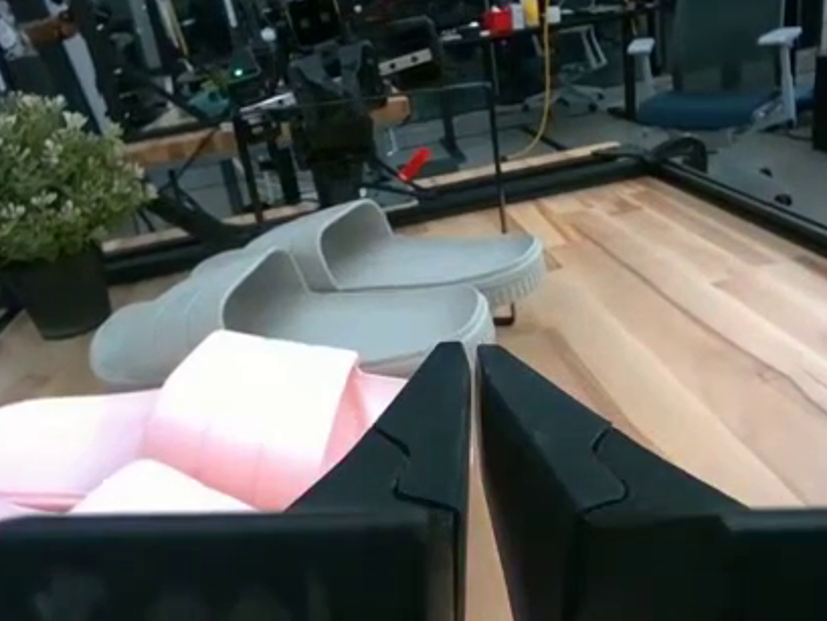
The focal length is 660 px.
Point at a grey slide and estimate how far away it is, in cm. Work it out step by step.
Location: (245, 294)
Edges: (105, 323), (485, 303)
Size in pixels = √((485 - 105)² + (323 - 303)²) = 381 px
Actual size ≈ 23.7 cm
Depth = focal length · actual size / size in pixels = 660 · 23.7 / 381 = 41.1 cm
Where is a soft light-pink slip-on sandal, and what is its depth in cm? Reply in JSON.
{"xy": [267, 405], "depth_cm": 25.9}
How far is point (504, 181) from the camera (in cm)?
81.0
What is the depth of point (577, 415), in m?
0.079
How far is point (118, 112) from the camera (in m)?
1.910
